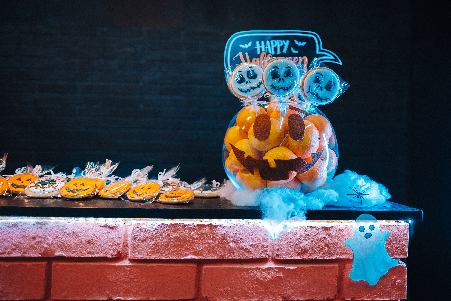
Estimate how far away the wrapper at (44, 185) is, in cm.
68.5
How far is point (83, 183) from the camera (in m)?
0.638
